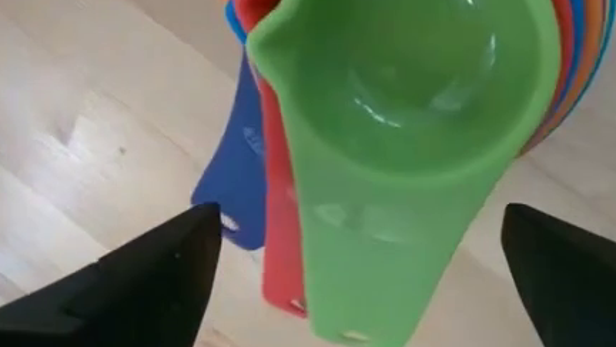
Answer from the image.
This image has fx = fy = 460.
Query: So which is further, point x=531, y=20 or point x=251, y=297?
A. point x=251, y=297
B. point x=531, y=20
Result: A
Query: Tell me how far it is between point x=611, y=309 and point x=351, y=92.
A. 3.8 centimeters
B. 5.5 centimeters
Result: B
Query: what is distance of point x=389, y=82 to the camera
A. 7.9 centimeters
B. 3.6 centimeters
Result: A
